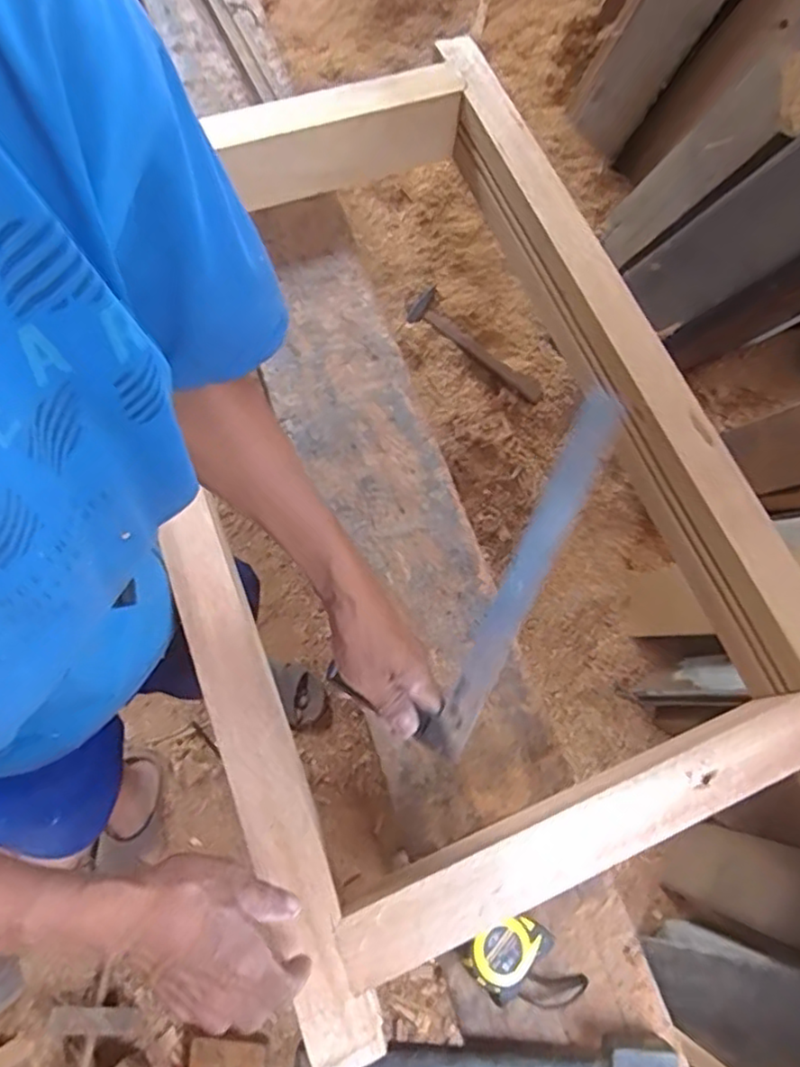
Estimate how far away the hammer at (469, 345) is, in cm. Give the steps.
Opposite edges: (417, 295), (534, 404)
Real size across the view ≈ 29.6 cm
Apparent size = sqrt((534 - 417)^2 + (404 - 295)^2) = 160 px
Focal length ≈ 650 px
Distance = focal length * real size / apparent size = 650 * 29.6 / 160 = 120.2 cm
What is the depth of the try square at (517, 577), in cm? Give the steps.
Opposite edges: (609, 393), (432, 749)
Real size across the view ≈ 32.8 cm
Apparent size = sqrt((609 - 432)^2 + (749 - 393)^2) = 398 px
Distance = focal length * real size / apparent size = 650 * 32.8 / 398 = 53.6 cm
